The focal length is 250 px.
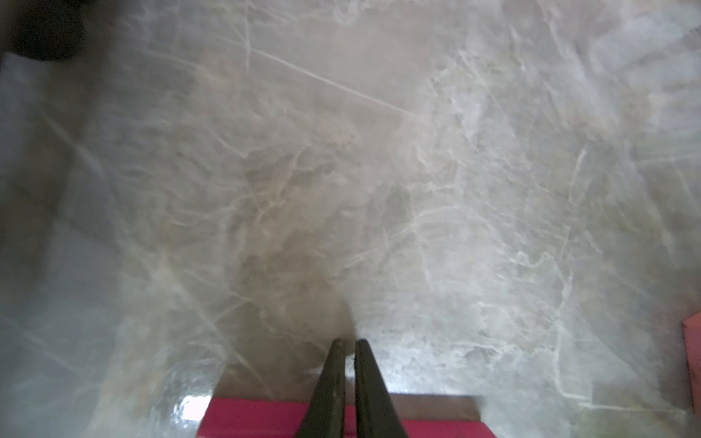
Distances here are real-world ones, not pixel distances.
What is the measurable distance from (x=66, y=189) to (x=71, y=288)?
0.03m

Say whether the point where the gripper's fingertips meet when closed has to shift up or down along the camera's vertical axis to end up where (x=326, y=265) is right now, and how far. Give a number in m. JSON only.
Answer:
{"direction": "up", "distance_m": 0.032}

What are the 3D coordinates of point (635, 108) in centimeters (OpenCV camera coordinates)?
(15.4, -5.4, 13.2)

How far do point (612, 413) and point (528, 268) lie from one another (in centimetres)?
10.0

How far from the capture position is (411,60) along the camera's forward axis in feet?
0.33

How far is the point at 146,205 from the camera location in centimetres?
8.3

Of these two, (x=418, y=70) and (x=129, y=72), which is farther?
(x=418, y=70)

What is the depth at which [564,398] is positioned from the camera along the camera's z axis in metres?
0.13

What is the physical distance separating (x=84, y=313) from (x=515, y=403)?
0.18 m

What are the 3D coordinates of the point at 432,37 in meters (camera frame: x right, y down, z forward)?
(0.035, -0.071, 0.104)

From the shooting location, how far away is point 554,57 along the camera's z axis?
118mm

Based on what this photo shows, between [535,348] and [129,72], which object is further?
[535,348]

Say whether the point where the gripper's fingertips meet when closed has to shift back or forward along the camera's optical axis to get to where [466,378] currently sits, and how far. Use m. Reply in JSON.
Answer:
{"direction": "forward", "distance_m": 0.018}

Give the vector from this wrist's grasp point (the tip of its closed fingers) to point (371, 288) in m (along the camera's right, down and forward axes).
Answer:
(0.009, -0.023, 0.006)

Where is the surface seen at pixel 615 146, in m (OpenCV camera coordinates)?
(0.141, -0.034, 0.129)

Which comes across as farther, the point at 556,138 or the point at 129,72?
the point at 556,138

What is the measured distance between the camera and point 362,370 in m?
0.08

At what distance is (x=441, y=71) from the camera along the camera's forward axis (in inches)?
4.14

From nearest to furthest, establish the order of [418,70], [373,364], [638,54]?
[373,364]
[418,70]
[638,54]

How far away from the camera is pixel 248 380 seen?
0.302 feet

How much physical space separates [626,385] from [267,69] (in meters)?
0.24

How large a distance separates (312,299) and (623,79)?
0.19 meters

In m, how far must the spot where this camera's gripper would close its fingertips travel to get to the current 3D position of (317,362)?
0.01

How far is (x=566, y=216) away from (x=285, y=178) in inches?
5.43

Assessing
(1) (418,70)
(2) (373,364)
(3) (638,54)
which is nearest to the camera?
(2) (373,364)

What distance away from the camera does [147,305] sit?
84mm

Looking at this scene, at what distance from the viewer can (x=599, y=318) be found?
0.430ft
